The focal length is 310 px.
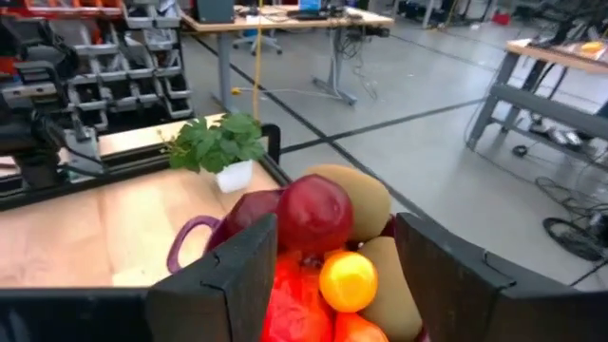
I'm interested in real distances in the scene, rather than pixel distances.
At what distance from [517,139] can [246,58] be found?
3139 millimetres

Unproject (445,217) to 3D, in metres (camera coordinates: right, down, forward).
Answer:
(0.841, 0.266, 1.851)

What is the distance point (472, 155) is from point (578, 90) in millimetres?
2126

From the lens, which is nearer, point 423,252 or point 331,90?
point 423,252

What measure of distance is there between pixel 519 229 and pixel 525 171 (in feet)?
2.506

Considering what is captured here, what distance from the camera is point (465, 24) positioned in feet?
18.641

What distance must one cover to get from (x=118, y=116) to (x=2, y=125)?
5.951ft

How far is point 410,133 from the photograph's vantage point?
2689mm

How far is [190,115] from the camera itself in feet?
7.539

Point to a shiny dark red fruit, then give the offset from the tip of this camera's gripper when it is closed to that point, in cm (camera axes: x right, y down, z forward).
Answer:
(314, 213), offset (-0.5, 0.4, 6.3)

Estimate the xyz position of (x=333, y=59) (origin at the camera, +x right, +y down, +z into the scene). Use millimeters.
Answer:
(273, -1099, 2973)

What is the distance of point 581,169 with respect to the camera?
2.434 meters

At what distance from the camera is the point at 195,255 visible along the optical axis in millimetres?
456

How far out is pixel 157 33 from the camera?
1.883 m

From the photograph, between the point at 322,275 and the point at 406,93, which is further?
the point at 406,93

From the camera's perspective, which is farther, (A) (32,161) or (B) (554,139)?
(B) (554,139)

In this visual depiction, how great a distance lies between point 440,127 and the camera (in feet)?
9.272

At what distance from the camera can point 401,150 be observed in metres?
2.436
